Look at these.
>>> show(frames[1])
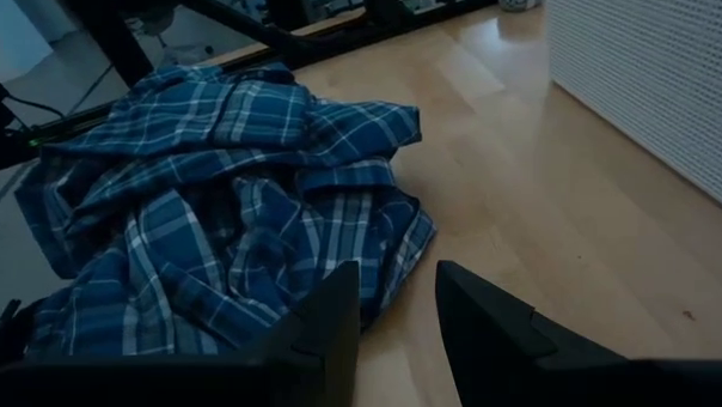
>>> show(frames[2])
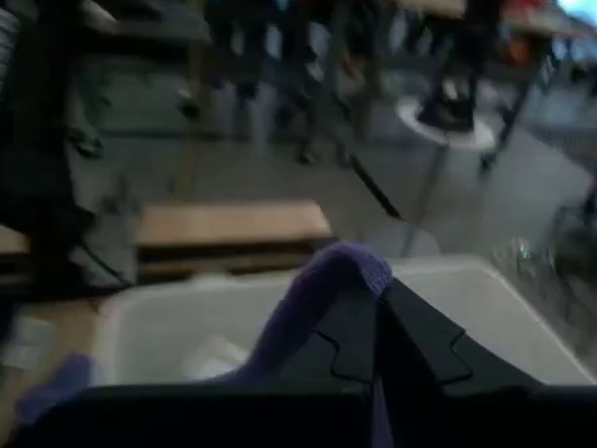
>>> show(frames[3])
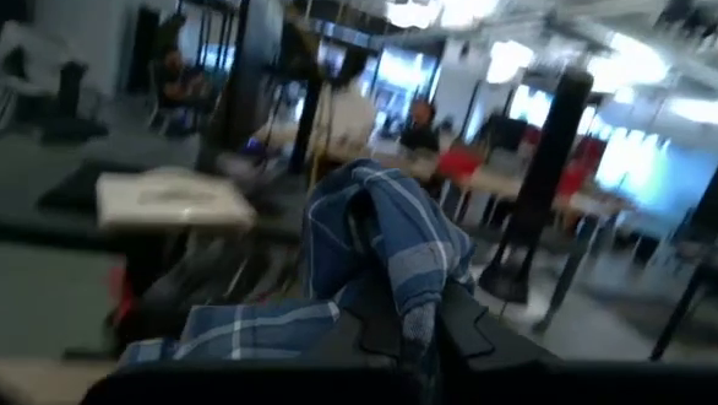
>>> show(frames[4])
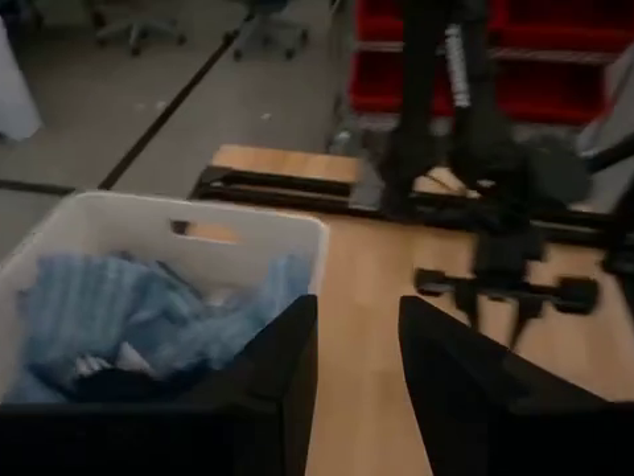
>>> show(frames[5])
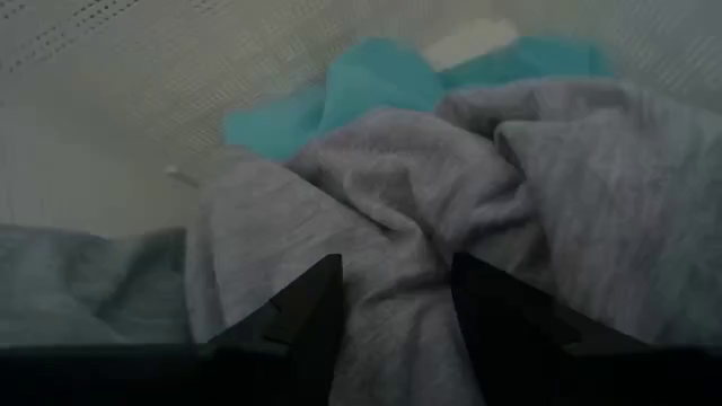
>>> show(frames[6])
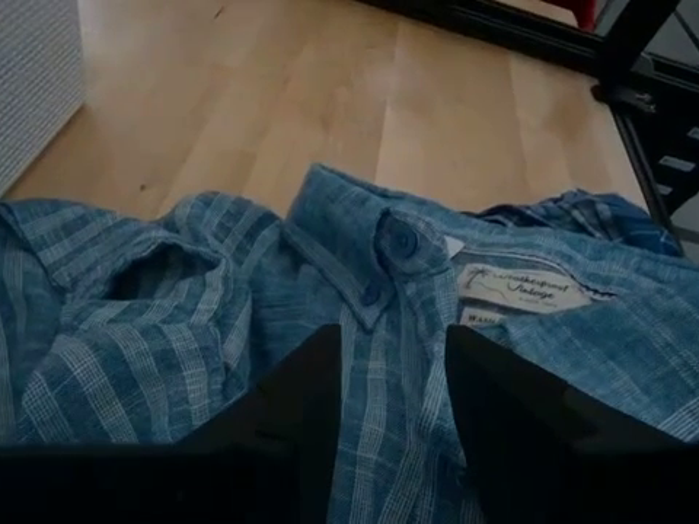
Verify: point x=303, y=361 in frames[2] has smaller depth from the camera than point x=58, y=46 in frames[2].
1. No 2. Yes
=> 2
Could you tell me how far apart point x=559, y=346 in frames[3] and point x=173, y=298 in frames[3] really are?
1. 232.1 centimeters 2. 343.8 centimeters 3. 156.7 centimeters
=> 1
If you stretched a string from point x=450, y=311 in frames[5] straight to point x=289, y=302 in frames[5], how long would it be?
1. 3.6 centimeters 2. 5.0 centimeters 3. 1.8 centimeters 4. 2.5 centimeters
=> 2
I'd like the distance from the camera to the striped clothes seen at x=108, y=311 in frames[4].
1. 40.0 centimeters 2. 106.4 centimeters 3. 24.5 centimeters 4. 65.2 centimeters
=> 1
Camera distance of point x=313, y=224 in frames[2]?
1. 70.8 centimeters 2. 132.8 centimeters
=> 1
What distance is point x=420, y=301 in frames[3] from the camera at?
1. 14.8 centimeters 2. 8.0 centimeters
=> 2
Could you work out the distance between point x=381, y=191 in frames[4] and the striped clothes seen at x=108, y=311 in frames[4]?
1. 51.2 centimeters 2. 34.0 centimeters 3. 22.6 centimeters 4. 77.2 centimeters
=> 1
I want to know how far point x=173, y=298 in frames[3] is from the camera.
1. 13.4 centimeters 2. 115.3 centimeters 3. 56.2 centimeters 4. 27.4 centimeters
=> 3
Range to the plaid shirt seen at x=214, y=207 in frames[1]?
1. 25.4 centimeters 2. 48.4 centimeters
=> 1
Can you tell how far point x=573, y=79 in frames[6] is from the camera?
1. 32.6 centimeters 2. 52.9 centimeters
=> 2
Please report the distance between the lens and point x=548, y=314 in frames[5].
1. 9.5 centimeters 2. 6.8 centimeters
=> 2
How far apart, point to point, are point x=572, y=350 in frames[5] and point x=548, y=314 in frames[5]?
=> 1.3 centimeters.
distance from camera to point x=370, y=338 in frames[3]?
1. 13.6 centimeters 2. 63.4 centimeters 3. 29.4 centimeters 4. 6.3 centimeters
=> 4
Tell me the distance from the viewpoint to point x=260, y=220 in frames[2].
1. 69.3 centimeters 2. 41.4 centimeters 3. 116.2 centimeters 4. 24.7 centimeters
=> 1
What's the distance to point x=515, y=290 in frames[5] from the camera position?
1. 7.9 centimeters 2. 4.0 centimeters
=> 1
